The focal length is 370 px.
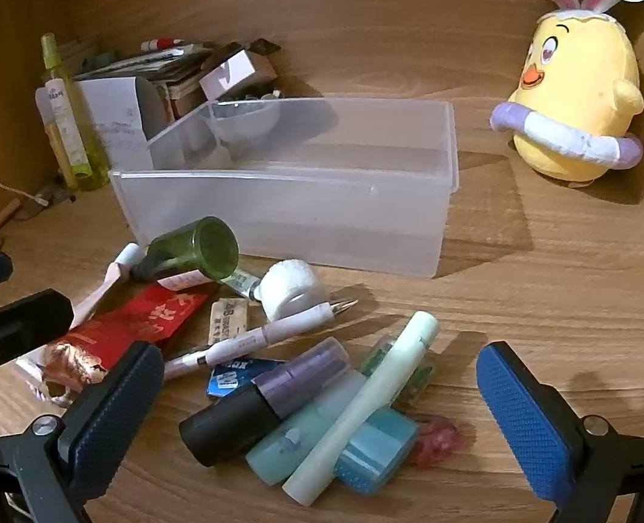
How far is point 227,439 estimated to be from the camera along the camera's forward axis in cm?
15.2

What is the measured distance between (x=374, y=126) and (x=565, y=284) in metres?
0.222

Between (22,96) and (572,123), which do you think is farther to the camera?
(22,96)

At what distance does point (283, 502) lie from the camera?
14.6 cm

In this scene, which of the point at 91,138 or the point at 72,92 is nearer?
the point at 72,92

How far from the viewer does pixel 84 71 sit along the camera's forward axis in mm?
423

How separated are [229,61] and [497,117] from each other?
0.304 m

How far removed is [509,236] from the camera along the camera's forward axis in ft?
0.888

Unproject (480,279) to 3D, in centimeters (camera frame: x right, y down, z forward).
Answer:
(10.8, 1.3, 24.1)

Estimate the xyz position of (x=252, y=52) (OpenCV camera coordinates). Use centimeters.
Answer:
(-8.4, -25.3, 39.8)

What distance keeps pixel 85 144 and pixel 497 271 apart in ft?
1.547

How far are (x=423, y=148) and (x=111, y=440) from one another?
1.124 feet

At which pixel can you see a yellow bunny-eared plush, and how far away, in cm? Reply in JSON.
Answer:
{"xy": [575, 106], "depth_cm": 24.3}

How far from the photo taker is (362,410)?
0.511ft

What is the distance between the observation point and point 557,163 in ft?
0.930

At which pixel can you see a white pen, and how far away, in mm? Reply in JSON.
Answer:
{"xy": [264, 335], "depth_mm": 197}

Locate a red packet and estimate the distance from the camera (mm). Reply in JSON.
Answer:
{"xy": [131, 324], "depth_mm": 210}

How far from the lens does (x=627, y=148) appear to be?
22.6cm

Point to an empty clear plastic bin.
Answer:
[300,190]

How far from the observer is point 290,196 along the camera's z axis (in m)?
0.231

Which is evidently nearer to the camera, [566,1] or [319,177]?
[319,177]

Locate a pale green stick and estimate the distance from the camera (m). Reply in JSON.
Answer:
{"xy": [364, 409], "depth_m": 0.156}

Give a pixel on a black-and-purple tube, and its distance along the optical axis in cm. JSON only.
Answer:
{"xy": [264, 399], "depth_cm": 16.1}
